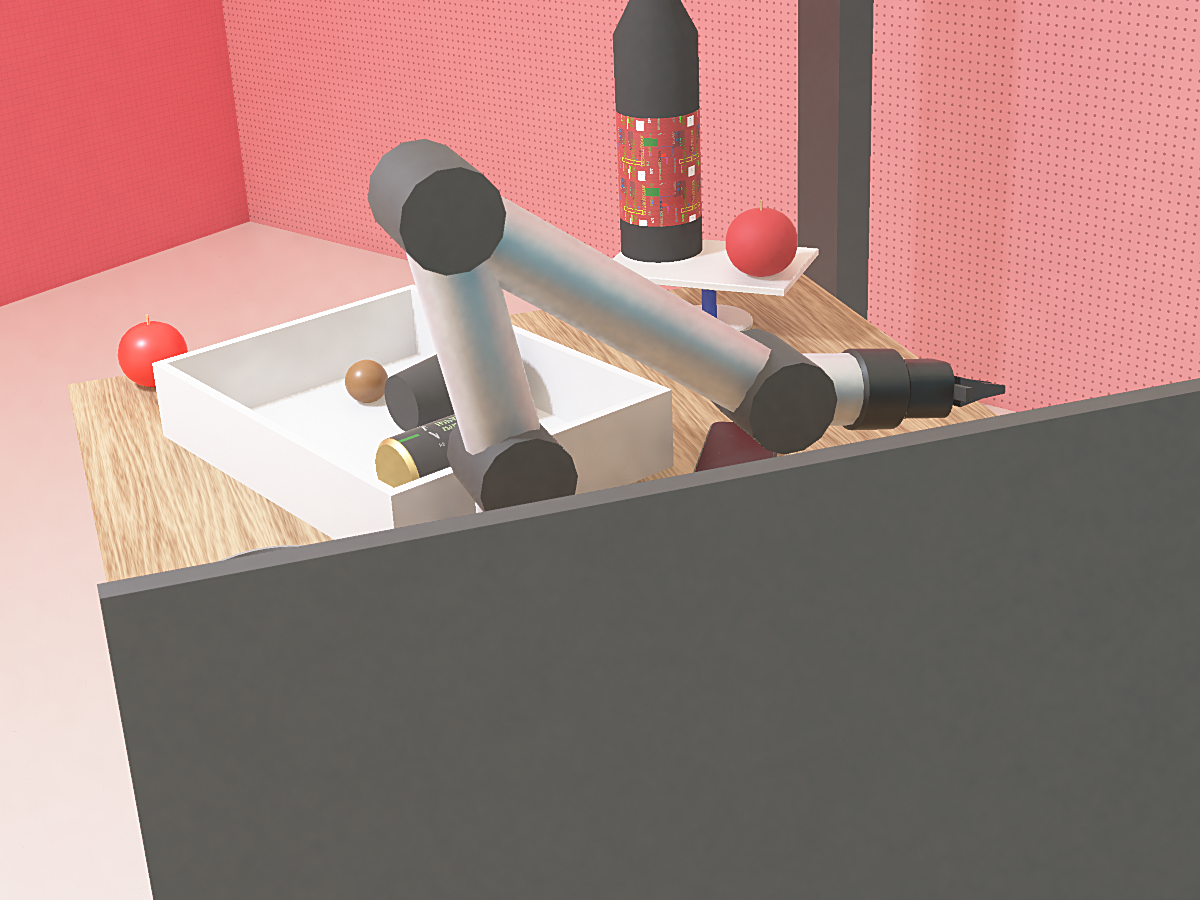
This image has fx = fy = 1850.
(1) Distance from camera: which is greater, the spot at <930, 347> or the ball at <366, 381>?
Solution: spot at <930, 347>
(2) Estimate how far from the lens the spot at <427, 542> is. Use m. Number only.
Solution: 1.17
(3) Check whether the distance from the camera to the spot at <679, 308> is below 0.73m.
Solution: No
